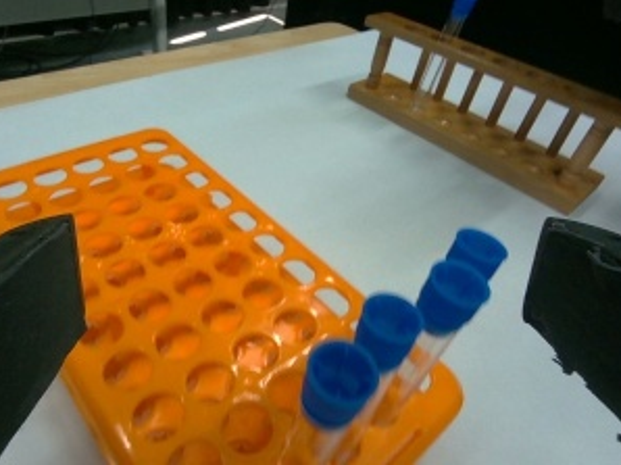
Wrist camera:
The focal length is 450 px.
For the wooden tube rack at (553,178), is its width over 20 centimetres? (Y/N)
N

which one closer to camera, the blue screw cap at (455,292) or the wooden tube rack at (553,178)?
blue screw cap

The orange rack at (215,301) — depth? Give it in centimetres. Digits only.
20.1

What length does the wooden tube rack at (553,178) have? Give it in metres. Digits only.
0.215

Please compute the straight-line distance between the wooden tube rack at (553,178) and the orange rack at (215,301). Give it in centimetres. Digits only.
32.8

